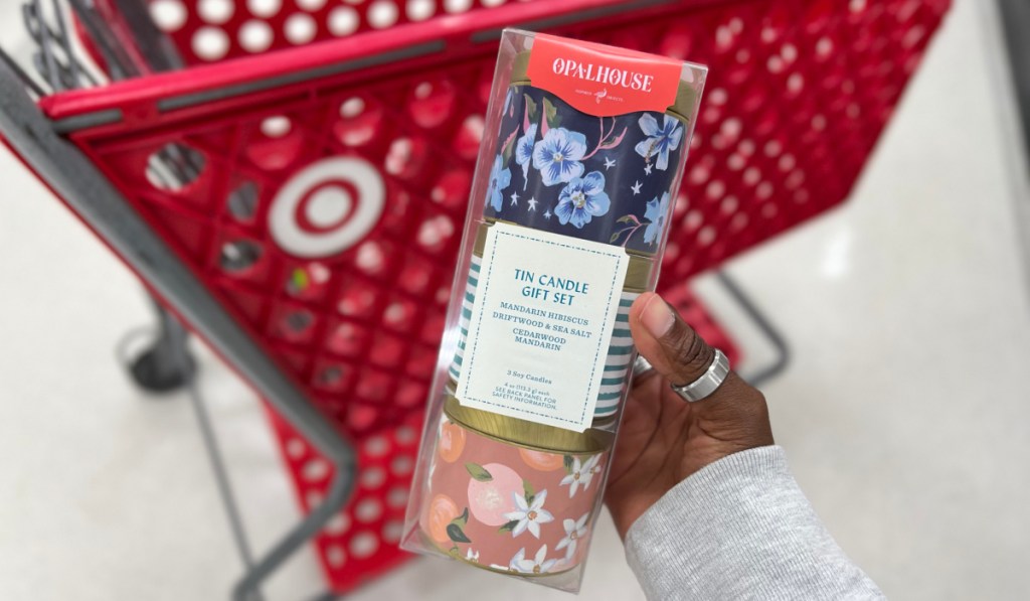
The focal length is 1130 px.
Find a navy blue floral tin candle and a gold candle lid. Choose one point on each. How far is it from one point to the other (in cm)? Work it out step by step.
Navy blue floral tin candle: pixel (584, 170), depth ≈ 38.9 cm
Gold candle lid: pixel (676, 110), depth ≈ 39.5 cm
Offset across the image ≈ 3.9 cm
Depth offset = 39.5 - 38.9 = 0.6 cm
Straight-line distance = sqrt(offset across the image^2 + depth offset^2) = sqrt(3.9^2 + 0.6^2) = 3.9 cm
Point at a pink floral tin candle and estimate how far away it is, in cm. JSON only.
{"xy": [512, 494], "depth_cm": 41.3}
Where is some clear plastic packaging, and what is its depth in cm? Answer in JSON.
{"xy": [550, 302], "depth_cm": 39.5}
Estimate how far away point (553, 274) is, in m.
0.392
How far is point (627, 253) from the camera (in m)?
0.398
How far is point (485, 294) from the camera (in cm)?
39.9
